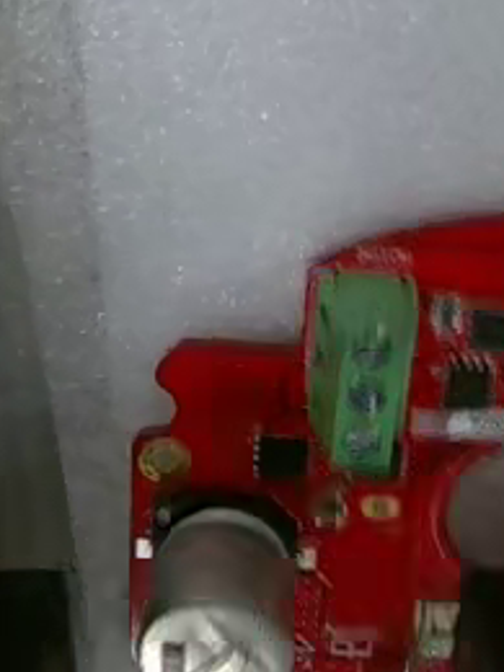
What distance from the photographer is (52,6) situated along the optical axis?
9.5cm

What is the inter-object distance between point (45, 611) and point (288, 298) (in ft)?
0.130

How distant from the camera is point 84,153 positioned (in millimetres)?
104

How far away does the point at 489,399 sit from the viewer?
118 millimetres

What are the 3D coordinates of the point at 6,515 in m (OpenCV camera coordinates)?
(-0.029, 0.021, 0.129)

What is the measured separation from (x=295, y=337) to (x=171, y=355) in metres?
0.014

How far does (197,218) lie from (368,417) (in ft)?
0.089

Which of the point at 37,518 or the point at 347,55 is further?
the point at 37,518

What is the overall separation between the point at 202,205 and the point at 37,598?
0.042m

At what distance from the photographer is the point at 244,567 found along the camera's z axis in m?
0.116

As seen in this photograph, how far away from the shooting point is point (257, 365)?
11.6 centimetres

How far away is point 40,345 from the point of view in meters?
0.116

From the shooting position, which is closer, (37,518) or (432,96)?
(432,96)

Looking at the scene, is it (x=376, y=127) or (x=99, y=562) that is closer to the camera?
(x=376, y=127)

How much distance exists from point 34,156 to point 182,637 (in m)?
0.051

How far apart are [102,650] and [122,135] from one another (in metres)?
0.071

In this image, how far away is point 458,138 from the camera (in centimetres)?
10.5

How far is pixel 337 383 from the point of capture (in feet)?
0.351

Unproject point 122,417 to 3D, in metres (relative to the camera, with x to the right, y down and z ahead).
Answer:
(-0.015, 0.009, 0.122)

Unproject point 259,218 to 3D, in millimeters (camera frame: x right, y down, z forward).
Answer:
(1, -13, 109)

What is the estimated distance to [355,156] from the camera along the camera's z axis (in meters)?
0.106
